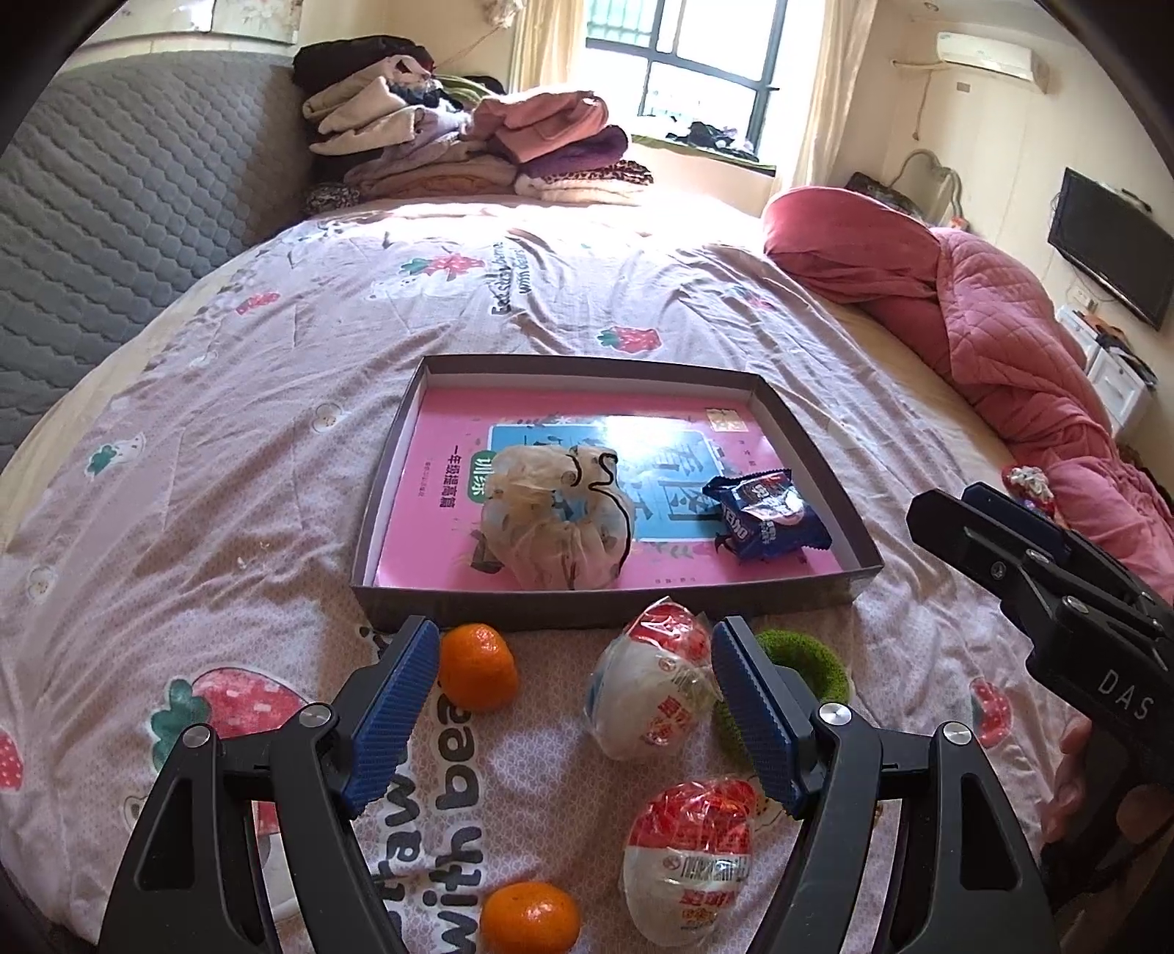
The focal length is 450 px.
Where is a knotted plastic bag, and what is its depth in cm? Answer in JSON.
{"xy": [556, 514], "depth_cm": 23.5}
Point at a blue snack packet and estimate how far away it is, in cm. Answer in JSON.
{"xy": [768, 518], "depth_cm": 25.5}
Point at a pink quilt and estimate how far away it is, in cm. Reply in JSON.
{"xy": [915, 273], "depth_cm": 61.3}
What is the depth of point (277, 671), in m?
0.18
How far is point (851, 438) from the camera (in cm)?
37.5
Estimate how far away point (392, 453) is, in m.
0.27
